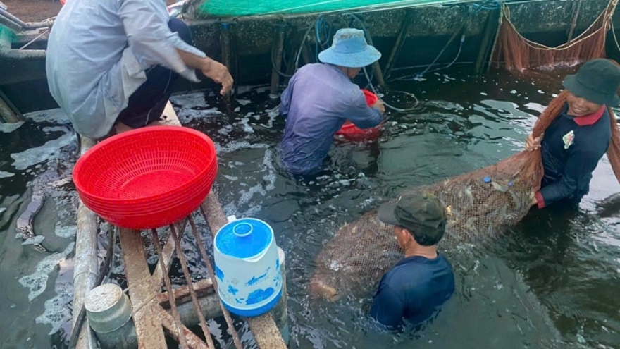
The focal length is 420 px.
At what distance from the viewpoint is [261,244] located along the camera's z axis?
7.91 feet

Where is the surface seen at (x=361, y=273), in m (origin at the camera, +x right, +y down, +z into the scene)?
(0.45, 0.87, 3.68)

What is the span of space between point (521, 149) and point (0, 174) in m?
7.02

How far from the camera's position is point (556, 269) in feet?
13.9

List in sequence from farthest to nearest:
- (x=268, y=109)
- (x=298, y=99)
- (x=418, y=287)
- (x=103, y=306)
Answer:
1. (x=268, y=109)
2. (x=298, y=99)
3. (x=418, y=287)
4. (x=103, y=306)

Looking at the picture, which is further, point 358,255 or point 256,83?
point 256,83

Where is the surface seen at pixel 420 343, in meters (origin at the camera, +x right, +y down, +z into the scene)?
(0.93, 1.42, 3.51)

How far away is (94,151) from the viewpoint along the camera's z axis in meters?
3.31

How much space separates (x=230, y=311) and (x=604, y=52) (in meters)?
9.59

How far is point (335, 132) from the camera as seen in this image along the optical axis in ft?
16.8

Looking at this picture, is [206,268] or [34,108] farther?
[34,108]

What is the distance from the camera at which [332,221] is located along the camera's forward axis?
4742 mm

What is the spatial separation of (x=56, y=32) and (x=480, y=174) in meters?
4.23

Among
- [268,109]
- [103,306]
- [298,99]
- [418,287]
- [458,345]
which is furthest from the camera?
[268,109]

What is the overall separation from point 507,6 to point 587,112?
5.02 meters

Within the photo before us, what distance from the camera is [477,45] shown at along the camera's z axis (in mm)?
8633

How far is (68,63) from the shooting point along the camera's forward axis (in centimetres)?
361

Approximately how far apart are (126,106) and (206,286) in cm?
209

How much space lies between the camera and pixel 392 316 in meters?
3.23

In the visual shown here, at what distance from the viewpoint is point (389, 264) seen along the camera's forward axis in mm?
3668

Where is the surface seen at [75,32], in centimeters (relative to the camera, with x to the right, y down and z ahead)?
(-200, -121, 358)

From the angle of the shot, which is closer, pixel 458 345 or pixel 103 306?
pixel 103 306

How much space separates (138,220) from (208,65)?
1.64 metres
